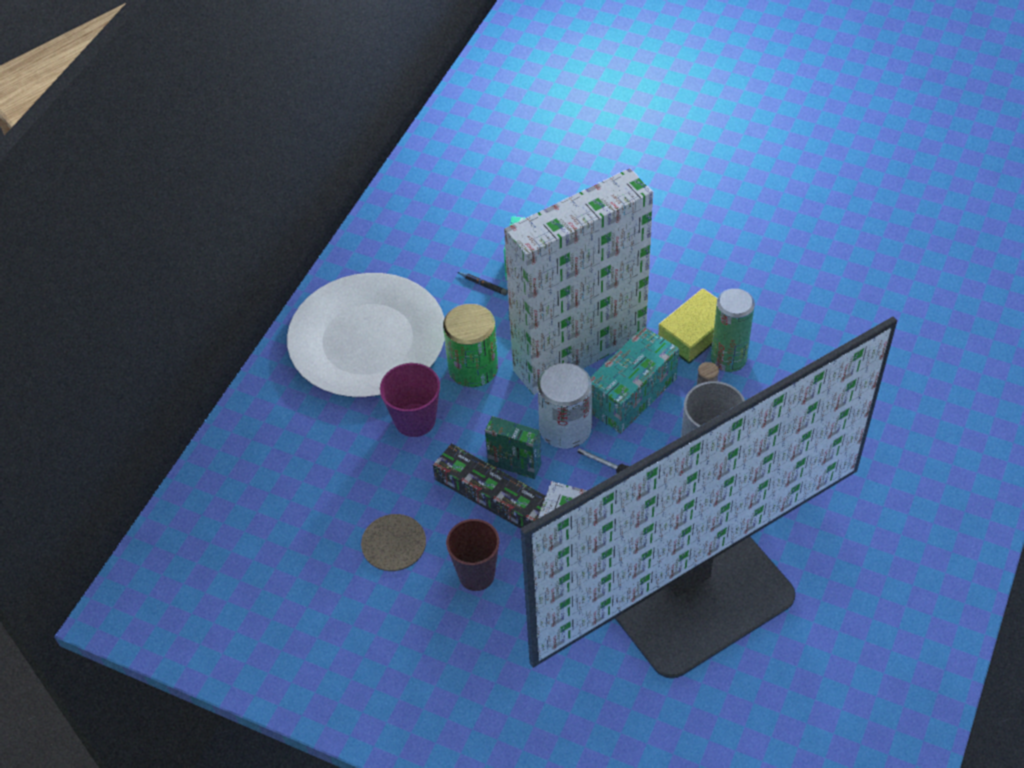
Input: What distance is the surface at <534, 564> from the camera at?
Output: 1.60 m
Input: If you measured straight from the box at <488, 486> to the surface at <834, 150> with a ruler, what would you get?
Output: 0.87 m
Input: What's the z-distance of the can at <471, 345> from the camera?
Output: 2.07 m
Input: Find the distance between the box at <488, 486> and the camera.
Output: 2.00 m
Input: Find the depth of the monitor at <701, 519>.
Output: 1.77 m
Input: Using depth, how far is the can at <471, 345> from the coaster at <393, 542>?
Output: 0.30 m
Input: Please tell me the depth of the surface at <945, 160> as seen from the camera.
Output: 2.39 m
